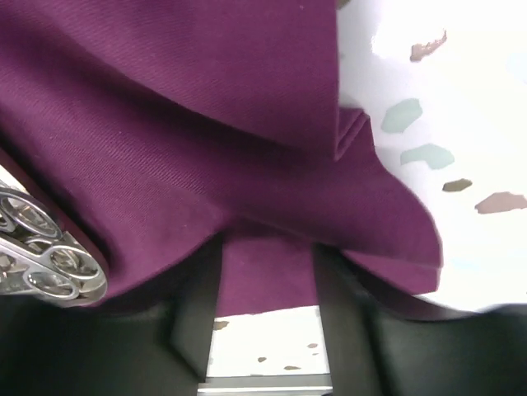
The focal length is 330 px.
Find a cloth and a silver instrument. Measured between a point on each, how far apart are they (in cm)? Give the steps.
Cloth: pixel (179, 121), depth ~ 10.7 cm
Silver instrument: pixel (46, 266), depth ~ 16.1 cm
Gap across the image ~ 10.1 cm
Depth gap = 16.1 - 10.7 = 5.4 cm
Straight-line distance = sqrt(gap across the image**2 + depth gap**2) = sqrt(10.1**2 + 5.4**2) = 11.5 cm
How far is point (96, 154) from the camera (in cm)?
11.1
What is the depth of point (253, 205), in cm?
11.8
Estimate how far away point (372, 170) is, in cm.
11.4
